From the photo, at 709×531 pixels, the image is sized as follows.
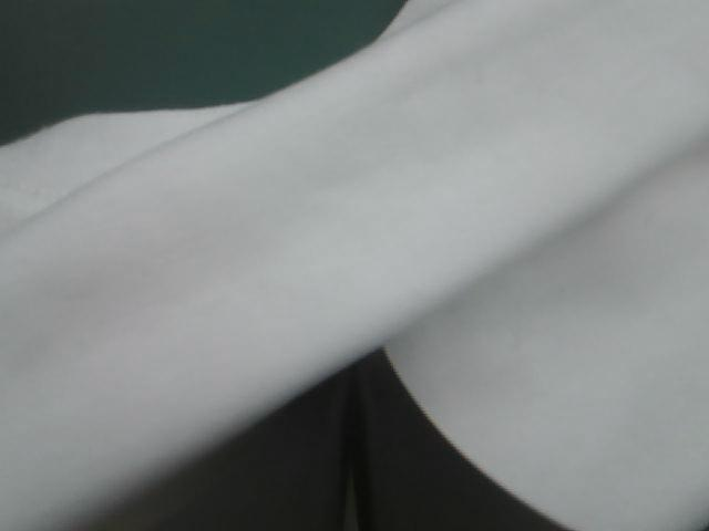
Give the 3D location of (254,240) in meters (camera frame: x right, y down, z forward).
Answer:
(-0.021, 0.001, 0.118)

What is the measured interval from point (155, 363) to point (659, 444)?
12.3 cm

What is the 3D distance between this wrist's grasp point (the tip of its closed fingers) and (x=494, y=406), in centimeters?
4.0

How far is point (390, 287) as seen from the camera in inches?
4.72

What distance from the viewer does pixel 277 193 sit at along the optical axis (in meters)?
0.123

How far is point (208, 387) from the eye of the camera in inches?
4.25

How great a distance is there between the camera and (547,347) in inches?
5.61

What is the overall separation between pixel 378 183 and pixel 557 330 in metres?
0.063

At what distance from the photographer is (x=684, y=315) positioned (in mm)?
149

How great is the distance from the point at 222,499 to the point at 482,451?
88 mm

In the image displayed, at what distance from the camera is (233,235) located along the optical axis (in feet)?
0.388

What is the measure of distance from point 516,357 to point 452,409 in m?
0.022

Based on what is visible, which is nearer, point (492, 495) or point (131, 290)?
point (492, 495)

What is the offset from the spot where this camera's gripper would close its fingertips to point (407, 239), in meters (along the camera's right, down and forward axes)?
(0.011, -0.031, 0.003)

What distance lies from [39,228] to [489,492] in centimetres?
10.1

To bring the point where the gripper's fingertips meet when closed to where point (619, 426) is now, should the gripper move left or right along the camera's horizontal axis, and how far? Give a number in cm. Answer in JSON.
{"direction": "right", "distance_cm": 6.6}

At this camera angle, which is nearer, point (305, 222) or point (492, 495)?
point (492, 495)

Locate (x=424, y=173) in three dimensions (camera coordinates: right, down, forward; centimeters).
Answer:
(1.8, -1.5, 12.9)

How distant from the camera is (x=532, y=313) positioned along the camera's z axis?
0.145 metres

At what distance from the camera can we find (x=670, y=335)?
14.7 cm

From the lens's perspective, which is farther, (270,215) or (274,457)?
(270,215)

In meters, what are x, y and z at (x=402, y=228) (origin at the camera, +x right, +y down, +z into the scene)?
(0.012, -0.002, 0.124)

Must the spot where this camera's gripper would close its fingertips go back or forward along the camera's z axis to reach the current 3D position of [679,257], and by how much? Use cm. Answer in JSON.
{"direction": "forward", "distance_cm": 3.4}

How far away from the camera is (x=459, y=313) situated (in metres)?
0.142
